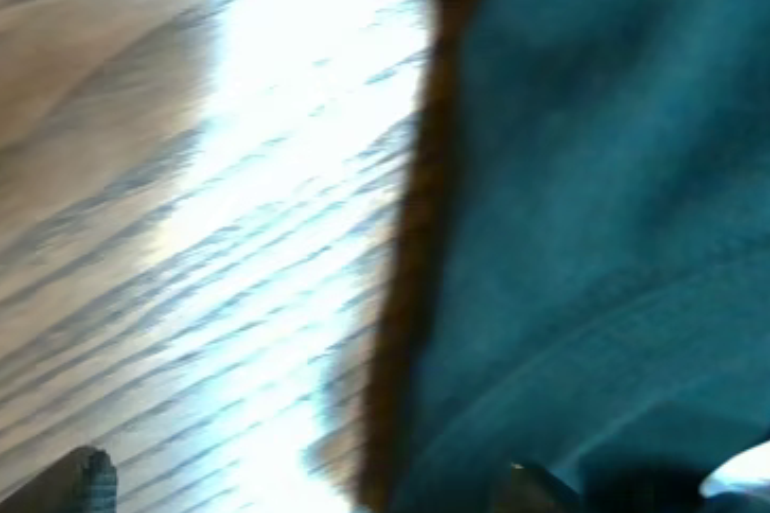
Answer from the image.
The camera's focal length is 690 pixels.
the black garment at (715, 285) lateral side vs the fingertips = right
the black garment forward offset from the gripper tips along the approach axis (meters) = 0.059
